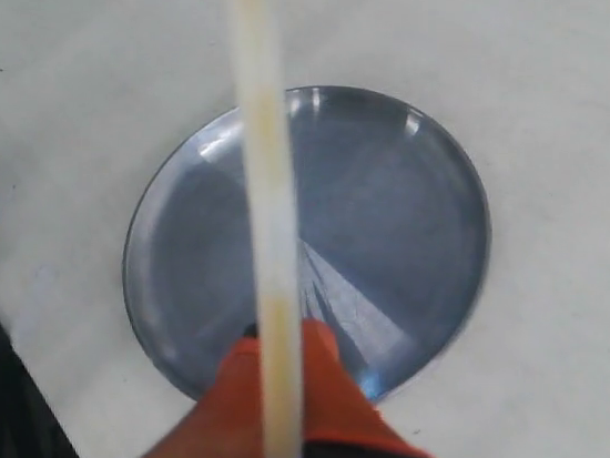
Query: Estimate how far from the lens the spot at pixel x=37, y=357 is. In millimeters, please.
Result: The camera is 403 millimeters from the spot at pixel x=37, y=357.
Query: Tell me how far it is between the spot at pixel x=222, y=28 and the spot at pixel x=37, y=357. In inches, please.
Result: Around 13.5 inches, point to point.
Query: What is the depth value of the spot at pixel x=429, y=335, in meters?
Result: 0.345 meters.
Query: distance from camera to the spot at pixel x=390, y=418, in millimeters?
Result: Approximately 331 millimeters.
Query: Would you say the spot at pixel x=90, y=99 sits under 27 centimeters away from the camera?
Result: Nope
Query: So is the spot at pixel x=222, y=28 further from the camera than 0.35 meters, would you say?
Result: Yep
